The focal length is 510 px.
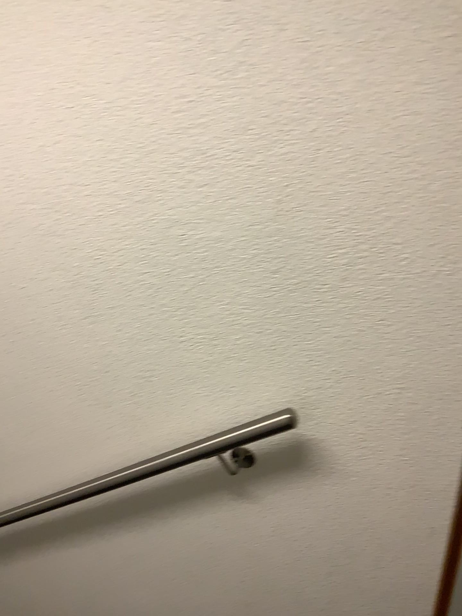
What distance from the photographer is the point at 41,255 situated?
1.13 m

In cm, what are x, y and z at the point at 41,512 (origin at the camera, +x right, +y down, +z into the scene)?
(-55, 61, 148)

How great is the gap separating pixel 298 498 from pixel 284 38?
94 centimetres

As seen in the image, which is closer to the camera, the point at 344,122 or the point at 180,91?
the point at 344,122

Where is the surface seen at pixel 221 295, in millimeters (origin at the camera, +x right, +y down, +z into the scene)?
(-18, -11, 1045)

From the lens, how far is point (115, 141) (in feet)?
3.27

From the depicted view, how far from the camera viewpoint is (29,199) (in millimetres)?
1096

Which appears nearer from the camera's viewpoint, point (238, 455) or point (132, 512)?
point (238, 455)

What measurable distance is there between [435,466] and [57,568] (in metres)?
1.18

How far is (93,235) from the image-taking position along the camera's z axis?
1088 mm

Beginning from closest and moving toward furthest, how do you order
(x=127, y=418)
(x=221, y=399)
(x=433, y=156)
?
(x=433, y=156) → (x=221, y=399) → (x=127, y=418)

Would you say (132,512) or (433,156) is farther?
(132,512)

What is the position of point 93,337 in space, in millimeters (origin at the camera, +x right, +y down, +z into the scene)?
(-313, 82, 1175)

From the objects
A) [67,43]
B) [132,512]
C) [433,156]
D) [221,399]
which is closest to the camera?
[433,156]

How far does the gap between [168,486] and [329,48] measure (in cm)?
104

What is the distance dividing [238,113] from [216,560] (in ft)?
3.60

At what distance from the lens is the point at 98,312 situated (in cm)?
116

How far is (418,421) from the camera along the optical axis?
1.02m

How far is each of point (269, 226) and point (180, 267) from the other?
0.69 feet

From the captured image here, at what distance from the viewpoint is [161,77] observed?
0.91 metres

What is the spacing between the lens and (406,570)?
1.15 m

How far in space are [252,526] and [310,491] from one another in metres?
0.20

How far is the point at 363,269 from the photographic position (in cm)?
93
